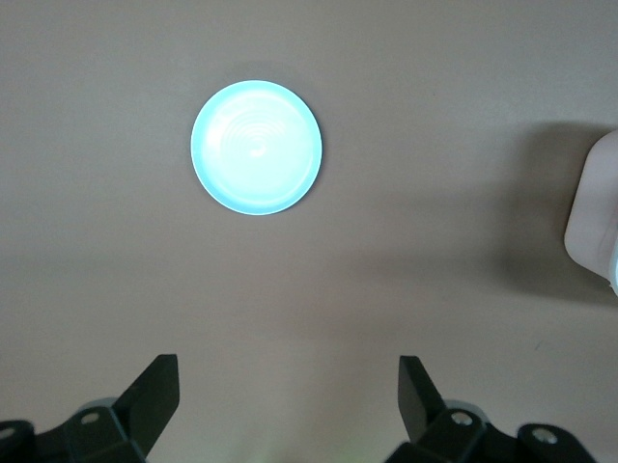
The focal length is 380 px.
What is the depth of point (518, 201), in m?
0.544
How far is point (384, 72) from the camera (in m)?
0.518
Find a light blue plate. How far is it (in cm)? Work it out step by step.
Pixel: (256, 140)
Endpoints: (256, 81), (256, 214)
Size in pixels = 214 - 81 = 133 px
Actual size ≈ 18.6 cm
Depth = focal length · actual size / size in pixels = 380 · 18.6 / 133 = 53.1 cm
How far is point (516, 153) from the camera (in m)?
0.531
